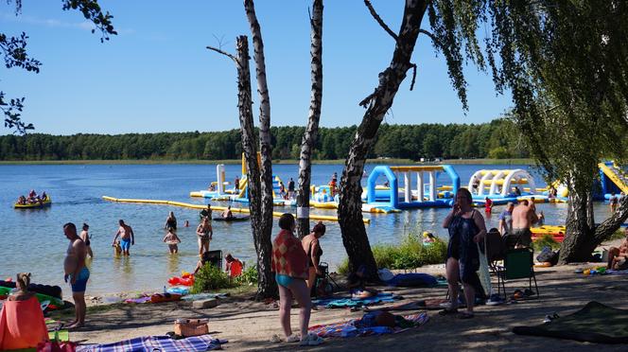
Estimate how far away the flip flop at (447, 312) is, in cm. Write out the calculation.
Edge pixels: (438, 313), (458, 310)
Physical size ≈ 20.6 cm
Size in the image = sqrt((458 - 438)^2 + (313 - 310)^2) = 20 px
Focal length ≈ 740 px
Distance = focal length * physical size / size in the image = 740 * 20.6 / 20 = 762.2 cm
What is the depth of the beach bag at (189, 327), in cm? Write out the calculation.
Edge pixels: (173, 328), (209, 328)
Physical size ≈ 37.6 cm
Size in the image = 209 - 173 = 36 px
Distance = focal length * physical size / size in the image = 740 * 37.6 / 36 = 772.9 cm
